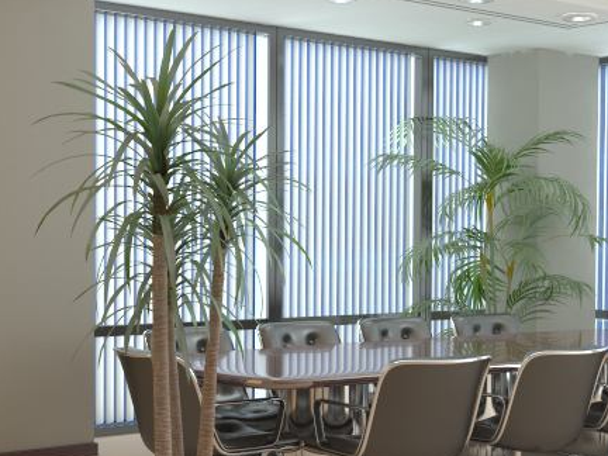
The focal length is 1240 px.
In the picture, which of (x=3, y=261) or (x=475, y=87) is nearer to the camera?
(x=3, y=261)

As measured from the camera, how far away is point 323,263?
10.1 metres

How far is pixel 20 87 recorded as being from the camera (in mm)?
7641

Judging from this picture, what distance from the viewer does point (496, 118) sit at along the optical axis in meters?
10.9

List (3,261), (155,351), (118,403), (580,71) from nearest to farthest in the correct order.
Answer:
(155,351) < (3,261) < (118,403) < (580,71)

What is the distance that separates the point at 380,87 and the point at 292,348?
3.72 meters

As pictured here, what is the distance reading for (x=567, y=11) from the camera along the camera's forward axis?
793 centimetres

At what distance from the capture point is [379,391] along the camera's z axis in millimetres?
5670

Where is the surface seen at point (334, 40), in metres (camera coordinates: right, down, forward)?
(0.24, -1.50, 10.02)

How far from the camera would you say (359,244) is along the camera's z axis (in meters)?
10.4

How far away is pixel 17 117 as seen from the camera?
7.63 m

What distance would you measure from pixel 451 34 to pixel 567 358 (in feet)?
14.4

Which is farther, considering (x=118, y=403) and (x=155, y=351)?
(x=118, y=403)

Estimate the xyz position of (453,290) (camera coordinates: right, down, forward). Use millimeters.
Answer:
(1226, 515, 10108)

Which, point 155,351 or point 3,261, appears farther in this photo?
point 3,261

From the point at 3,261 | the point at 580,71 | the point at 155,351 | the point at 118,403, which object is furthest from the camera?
the point at 580,71

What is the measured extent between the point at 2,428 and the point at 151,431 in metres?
1.86

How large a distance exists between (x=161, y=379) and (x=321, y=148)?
250 inches

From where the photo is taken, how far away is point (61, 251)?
7.80 meters

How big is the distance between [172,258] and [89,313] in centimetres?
453

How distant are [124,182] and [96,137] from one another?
40 cm

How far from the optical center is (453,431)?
19.2 ft

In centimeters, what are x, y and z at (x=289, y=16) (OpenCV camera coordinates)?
(-11, -156, 923)
